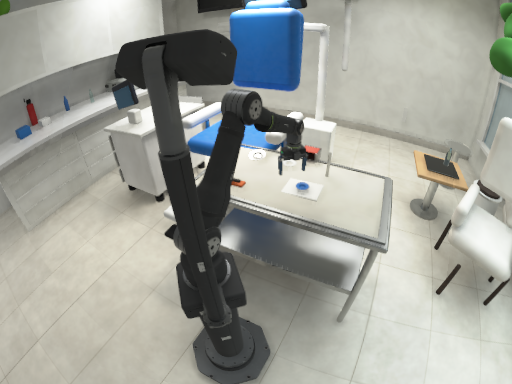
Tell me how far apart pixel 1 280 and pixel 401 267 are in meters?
3.852

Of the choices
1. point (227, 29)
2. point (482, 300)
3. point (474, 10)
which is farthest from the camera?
point (227, 29)

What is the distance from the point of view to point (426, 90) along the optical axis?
318.9 centimetres

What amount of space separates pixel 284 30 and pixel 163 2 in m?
4.114

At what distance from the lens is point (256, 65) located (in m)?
1.987

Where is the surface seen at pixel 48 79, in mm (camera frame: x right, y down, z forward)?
(-3146, -1706, 2615)

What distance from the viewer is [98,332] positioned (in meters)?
1.343

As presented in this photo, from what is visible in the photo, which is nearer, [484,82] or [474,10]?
[474,10]

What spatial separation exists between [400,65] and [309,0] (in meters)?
1.831

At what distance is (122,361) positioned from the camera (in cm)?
120.1

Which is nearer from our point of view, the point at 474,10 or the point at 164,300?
the point at 164,300

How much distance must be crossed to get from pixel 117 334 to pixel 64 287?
750 millimetres

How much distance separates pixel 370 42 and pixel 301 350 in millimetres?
4172

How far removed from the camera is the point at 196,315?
30.22 inches

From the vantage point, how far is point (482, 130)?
279.1 cm

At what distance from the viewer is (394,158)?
10.767 ft

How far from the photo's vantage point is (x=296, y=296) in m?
1.652

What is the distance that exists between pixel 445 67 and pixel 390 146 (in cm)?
167.2

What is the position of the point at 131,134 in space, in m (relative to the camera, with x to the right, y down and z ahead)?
(-1.145, -0.529, 2.075)

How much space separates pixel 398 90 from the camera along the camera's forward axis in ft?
11.289

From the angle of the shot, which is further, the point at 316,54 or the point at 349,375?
the point at 316,54

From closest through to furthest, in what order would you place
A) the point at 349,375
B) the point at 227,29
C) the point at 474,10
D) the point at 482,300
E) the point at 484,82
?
the point at 349,375 < the point at 482,300 < the point at 474,10 < the point at 484,82 < the point at 227,29

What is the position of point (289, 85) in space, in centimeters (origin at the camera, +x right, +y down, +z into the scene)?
(28.2, -89.7, 197.3)
